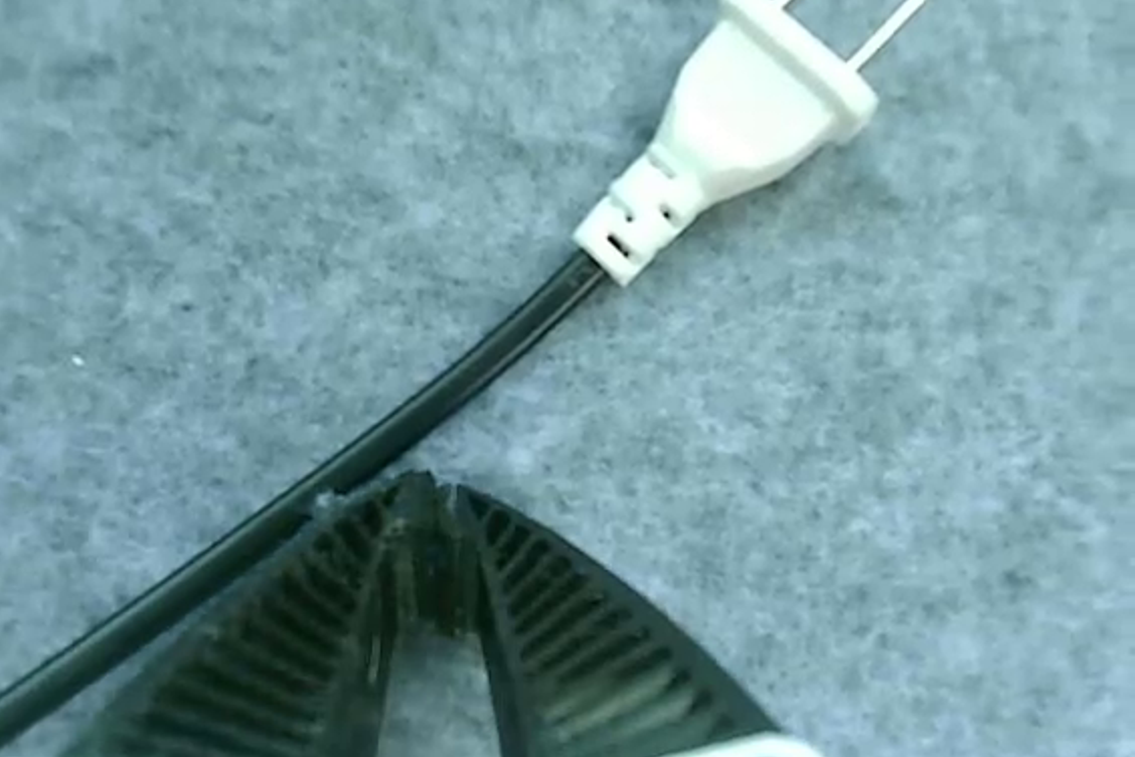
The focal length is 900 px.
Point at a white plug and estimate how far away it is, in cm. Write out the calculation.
Pixel: (765, 95)
Opposite edges: (680, 74), (810, 154)
Size in the image = √((810 - 680)² + (154 - 74)²) = 153 px
Actual size ≈ 2.0 cm
Distance from the camera = focal length · actual size / size in the image = 900 · 2.0 / 153 = 11.8 cm
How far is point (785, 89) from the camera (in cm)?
11.8
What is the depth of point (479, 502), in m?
0.116
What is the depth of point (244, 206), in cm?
12.8
